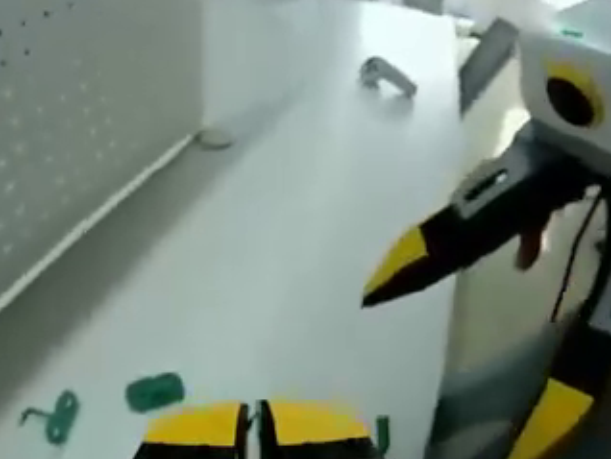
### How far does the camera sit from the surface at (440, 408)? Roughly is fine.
300 mm

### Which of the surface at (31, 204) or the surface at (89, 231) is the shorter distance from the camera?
the surface at (31, 204)

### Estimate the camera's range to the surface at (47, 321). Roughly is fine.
302 mm

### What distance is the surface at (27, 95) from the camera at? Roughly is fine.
265 mm

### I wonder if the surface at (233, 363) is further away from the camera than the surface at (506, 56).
no

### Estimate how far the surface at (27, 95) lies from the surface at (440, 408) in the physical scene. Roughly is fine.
426 mm

